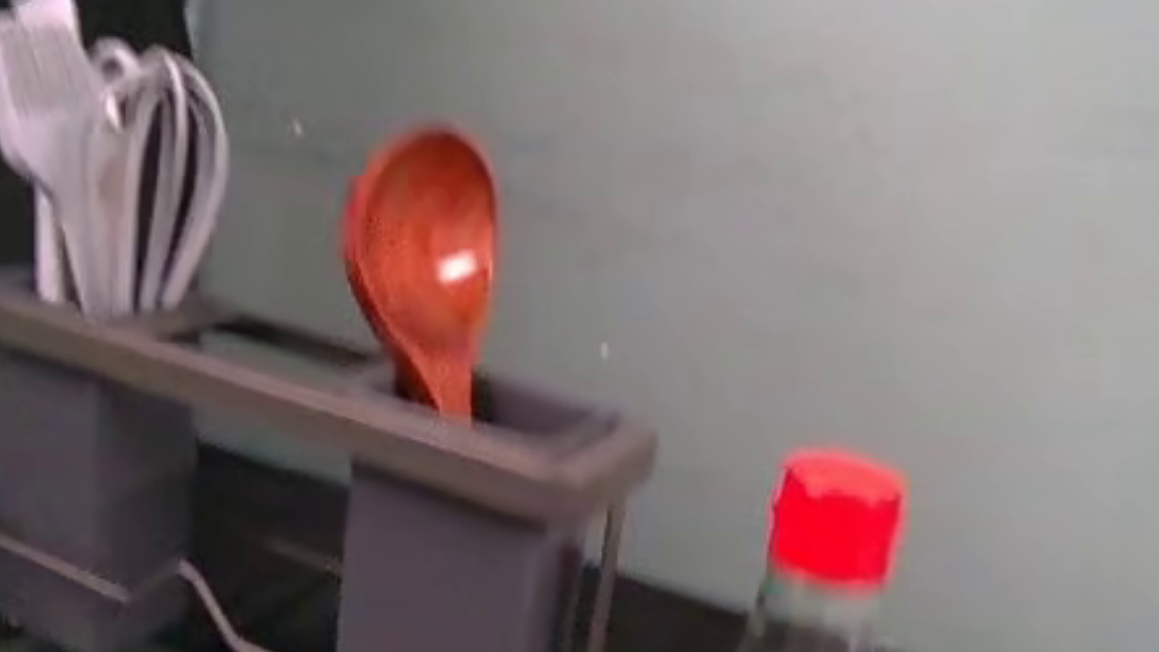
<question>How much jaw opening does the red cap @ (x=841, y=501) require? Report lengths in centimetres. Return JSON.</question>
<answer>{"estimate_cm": 2.8}</answer>
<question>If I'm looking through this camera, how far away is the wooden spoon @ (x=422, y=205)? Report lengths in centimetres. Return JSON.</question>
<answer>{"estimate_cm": 29.7}</answer>
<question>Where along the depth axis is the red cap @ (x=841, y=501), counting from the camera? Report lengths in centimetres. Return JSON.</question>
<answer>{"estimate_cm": 23.0}</answer>
